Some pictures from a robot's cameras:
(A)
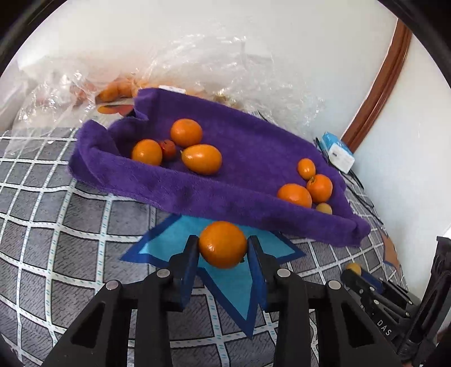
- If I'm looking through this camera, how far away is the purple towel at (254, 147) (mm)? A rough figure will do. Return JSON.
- {"answer_mm": 273}
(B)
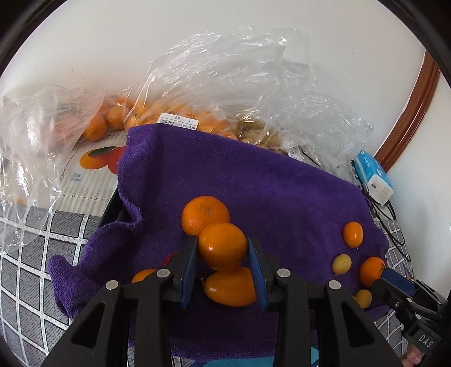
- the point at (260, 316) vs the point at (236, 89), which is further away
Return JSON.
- {"answer": "point at (236, 89)"}
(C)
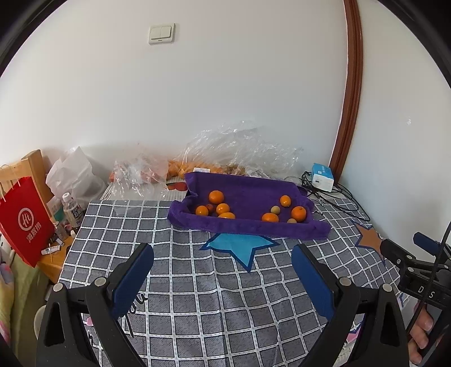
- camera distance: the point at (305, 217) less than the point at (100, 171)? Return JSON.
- {"answer": true}
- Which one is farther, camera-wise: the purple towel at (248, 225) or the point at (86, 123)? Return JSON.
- {"answer": "point at (86, 123)"}
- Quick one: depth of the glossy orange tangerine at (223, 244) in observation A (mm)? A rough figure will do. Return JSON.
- {"answer_mm": 103}
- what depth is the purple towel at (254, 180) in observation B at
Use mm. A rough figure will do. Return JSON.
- {"answer_mm": 208}
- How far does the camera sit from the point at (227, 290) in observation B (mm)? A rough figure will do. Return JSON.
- {"answer_mm": 102}
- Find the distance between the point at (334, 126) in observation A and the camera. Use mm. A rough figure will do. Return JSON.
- {"answer_mm": 499}
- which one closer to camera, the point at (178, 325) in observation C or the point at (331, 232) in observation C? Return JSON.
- {"answer": "point at (178, 325) in observation C"}
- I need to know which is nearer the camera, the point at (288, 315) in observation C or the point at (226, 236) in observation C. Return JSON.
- {"answer": "point at (288, 315) in observation C"}
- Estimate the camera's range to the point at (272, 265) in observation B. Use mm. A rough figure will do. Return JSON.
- {"answer_mm": 83}
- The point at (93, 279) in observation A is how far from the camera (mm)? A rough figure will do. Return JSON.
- {"answer_mm": 84}
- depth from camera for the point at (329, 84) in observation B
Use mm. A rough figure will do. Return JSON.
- {"answer_mm": 254}
